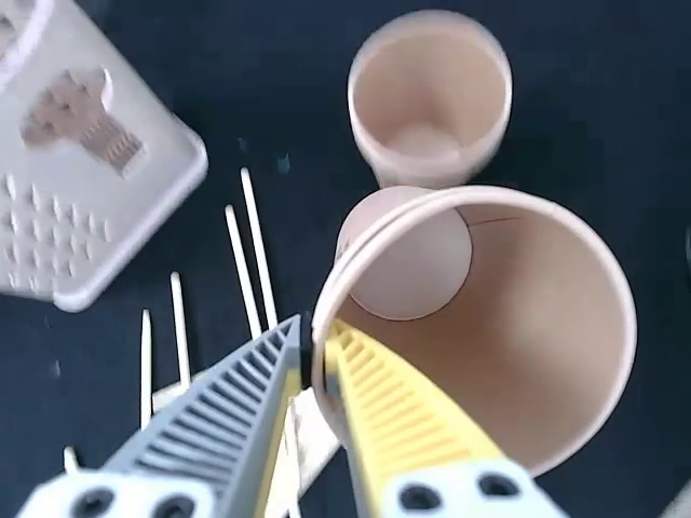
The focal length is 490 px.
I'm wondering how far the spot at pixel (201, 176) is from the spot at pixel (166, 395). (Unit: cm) It's about 15.3 cm.
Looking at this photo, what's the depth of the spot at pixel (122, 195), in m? Approximately 0.313 m.
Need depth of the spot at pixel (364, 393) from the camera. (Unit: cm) About 10.0 cm from the camera.
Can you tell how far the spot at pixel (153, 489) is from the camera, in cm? 7.1 cm or so.
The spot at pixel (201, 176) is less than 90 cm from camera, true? yes
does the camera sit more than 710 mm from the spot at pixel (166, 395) no
